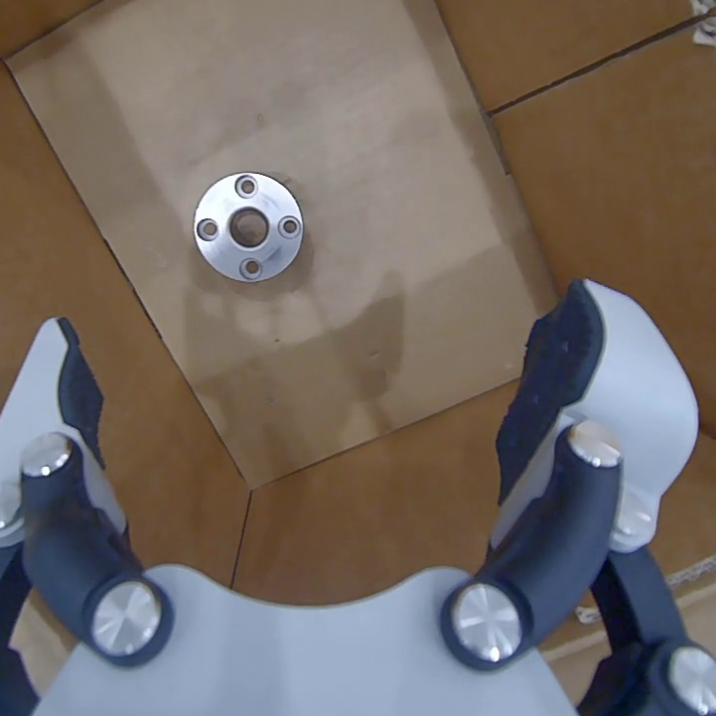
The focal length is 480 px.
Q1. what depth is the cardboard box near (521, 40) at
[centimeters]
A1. 18.5 centimeters from the camera.

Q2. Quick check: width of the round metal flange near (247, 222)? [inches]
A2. About 2.2 inches, judging by the image.

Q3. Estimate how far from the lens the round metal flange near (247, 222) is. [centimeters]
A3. About 24.8 centimeters from the camera.

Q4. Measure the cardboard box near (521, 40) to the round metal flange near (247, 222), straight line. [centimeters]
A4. Approximately 15.0 centimeters.

